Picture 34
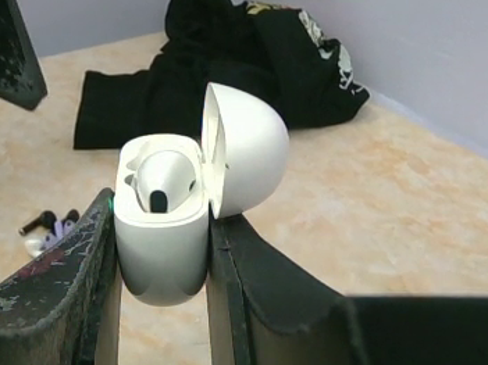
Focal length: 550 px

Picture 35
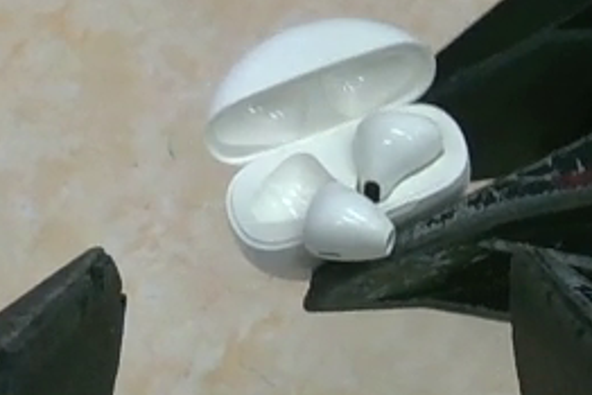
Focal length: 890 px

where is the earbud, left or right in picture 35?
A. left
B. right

B.

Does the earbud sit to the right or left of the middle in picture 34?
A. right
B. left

B.

